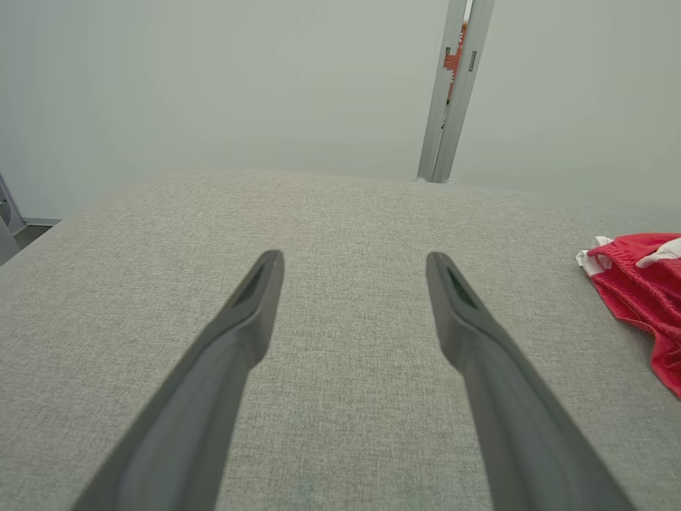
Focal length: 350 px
closer to viewer the spot at (248, 229) vs the spot at (625, 188) = spot at (248, 229)
the spot at (383, 47) depth value (inches) = 24.4
the spot at (81, 341) camera range (inches) = 8.6
